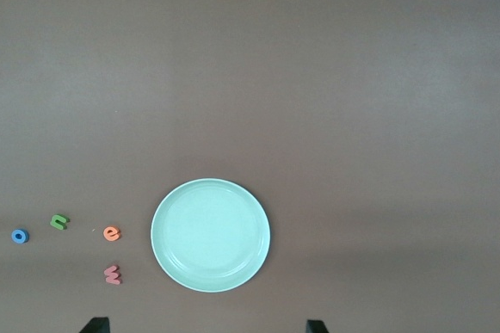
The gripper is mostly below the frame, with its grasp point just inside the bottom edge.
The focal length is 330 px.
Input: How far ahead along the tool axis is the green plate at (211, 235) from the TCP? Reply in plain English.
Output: 0.410 m forward.
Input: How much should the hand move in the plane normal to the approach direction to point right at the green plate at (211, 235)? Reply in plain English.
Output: Move the gripper 0.022 m left and 0.038 m down.
